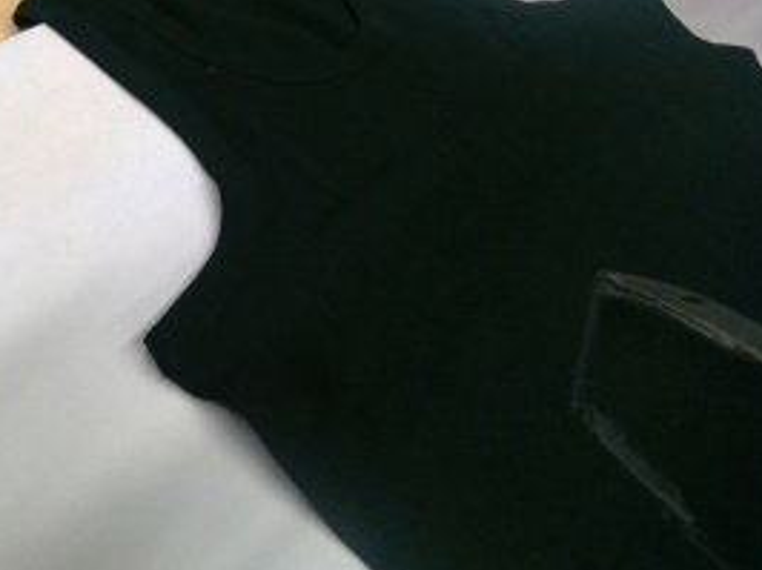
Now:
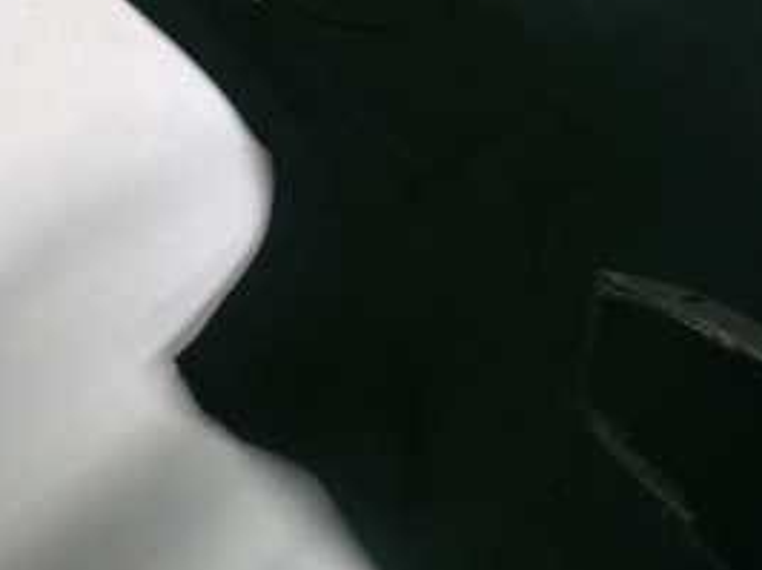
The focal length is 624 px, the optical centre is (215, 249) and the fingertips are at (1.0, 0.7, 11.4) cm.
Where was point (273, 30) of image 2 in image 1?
[225, 92]
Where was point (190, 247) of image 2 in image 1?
[157, 261]
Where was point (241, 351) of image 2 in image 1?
[194, 333]
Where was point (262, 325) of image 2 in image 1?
[209, 314]
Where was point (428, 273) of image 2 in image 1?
[342, 271]
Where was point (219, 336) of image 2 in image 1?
[176, 322]
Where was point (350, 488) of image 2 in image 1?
[277, 431]
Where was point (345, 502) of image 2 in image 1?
[272, 441]
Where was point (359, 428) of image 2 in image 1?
[284, 386]
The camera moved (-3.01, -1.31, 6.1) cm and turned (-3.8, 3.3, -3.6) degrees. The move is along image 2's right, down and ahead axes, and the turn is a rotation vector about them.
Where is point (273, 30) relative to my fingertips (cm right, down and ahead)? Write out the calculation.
Match in image 1: (225, 92)
Lens distortion: small
Without the rotation = (225, 92) rotated by (3.8, -3.3, 3.6) degrees = (200, 47)
Parallax in x = 200 - 273 = -73 px
Pixels from centre = 200 - 215 = -15 px
Depth = (focal length * move right - pixels from centre * move ahead) / parallax = (624 * (-3.01) - (-15) * 6.1) / (-73) = (-1878.24 - (-91.5)) / (-73) = -1786.74 / (-73) = 24.5 cm
Right of the camera = (x - centre x) * depth / focal length = (273 - 215) * 24.5 / 624 = 2.3 cm
Down from the camera = (y - centre y) * depth / focal length = (30 - 249) * 24.5 / 624 = -8.6 cm
Offset = (right, down, depth) - fingertips = (2.3, -8.6, 24.5) - (1.0, 0.7, 11.4) = (1.3, -9.3, 13.1) cm
Would closing now pinch that exact spot? no
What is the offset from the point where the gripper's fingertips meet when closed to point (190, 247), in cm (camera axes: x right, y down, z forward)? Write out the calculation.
Match in image 1: (157, 261)
Lens distortion: small
Without the rotation = (157, 261) rotated by (3.8, -3.3, 3.6) degrees = (121, 215)
Parallax in x = 121 - 190 = -69 px
Pixels from centre = 121 - 215 = -94 px
Depth = (focal length * move right - pixels from centre * move ahead) / parallax = (624 * (-3.01) - (-94) * 6.1) / (-69) = (-1878.24 - (-573.4)) / (-69) = -1304.84 / (-69) = 18.9 cm
Right of the camera = (x - centre x) * depth / focal length = (190 - 215) * 18.9 / 624 = -0.8 cm
Down from the camera = (y - centre y) * depth / focal length = (247 - 249) * 18.9 / 624 = -0.1 cm
Offset = (right, down, depth) - fingertips = (-0.8, -0.1, 18.9) - (1.0, 0.7, 11.4) = (-1.8, -0.8, 7.5) cm
Would closing now pinch that exact spot? no
